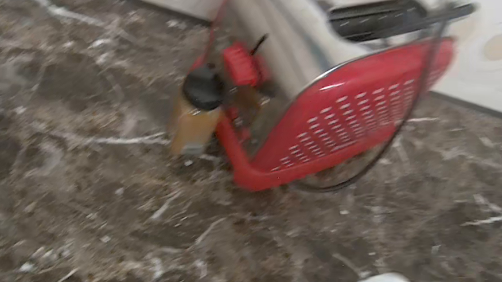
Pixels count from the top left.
Q1. To set a block down between the toaster and the small bottle near column 196, row 113 in the image, which side of the toaster should it go on, left or right?
1. right
2. left
A1. 2

Q2. Picture a shutter sliding up over the image from the bottom. Which gets covered first: the small bottle near column 196, row 113 or the toaster?
1. the toaster
2. the small bottle
A2. 2

Q3. If objects in the photo were listed from top to bottom, which of the small bottle near column 196, row 113 or the toaster would come earlier?
1. the toaster
2. the small bottle
A3. 1

Q4. Starting at the small bottle near column 196, row 113 and applying the offset to the toaster twice, on which side of the toaster do you land, left or right?
1. right
2. left
A4. 1

